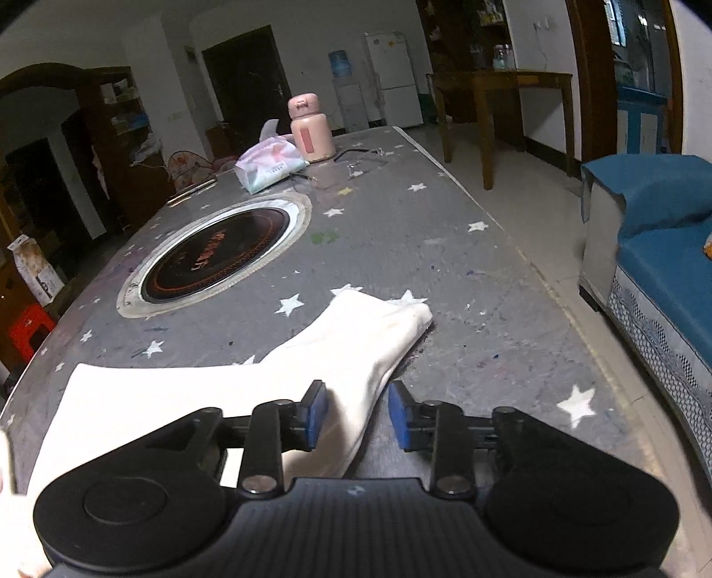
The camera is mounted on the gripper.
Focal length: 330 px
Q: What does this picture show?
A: A black gripper with blue-tipped jaws is in front of a white cloth on a table, with a pink bottle and other household items in the room beyond.
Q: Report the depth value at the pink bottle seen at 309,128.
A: Approximately 0.59 m
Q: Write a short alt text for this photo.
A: A two-jawed gripper faces a white cloth on a grey tabletop decorated with stars.
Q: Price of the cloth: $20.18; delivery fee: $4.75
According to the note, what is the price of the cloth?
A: The cloth is priced at $20.18.
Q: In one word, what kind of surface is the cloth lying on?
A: Table
